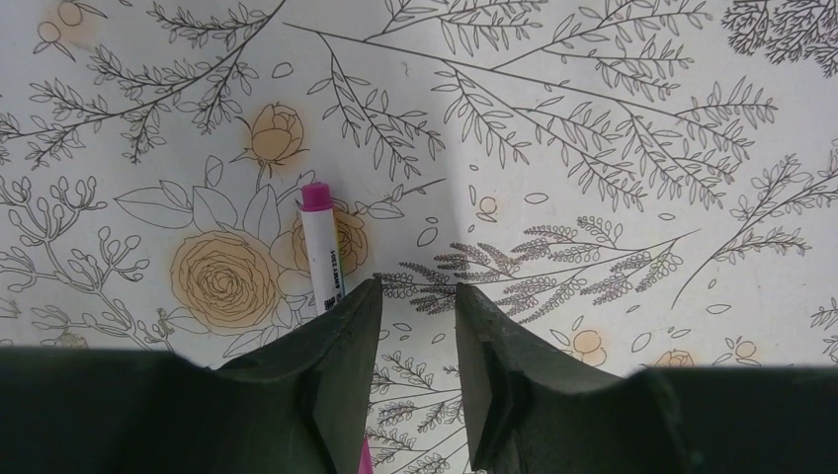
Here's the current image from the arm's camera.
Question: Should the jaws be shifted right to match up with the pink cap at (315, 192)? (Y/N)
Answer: N

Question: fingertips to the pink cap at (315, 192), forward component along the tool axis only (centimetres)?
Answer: The pink cap at (315, 192): 1.8 centimetres.

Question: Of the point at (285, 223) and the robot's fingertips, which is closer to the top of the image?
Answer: The point at (285, 223) is closer to the top edge than the robot's fingertips.

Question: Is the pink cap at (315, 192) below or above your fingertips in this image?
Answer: In the image, the pink cap at (315, 192) is above the fingertips.

